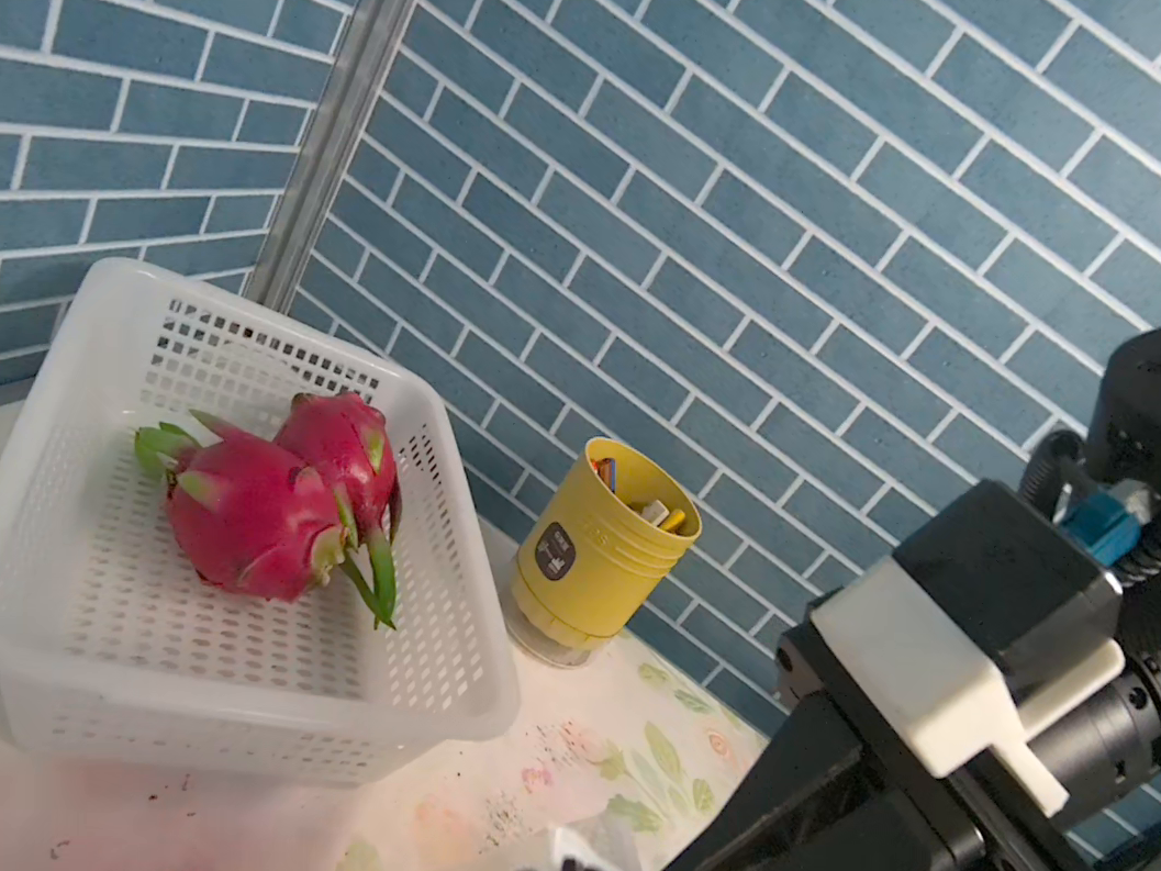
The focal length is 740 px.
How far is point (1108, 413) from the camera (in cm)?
20.1
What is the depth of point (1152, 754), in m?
0.220
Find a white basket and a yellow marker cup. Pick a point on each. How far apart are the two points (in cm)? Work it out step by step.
White basket: pixel (275, 713), depth ≈ 31.8 cm
Yellow marker cup: pixel (590, 562), depth ≈ 57.0 cm
Gap across the image ≈ 15.0 cm
Depth gap = 57.0 − 31.8 = 25.2 cm
Total distance = √(gap across the image² + depth gap²) = √(15.0² + 25.2²) = 29.3 cm
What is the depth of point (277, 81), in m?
0.608
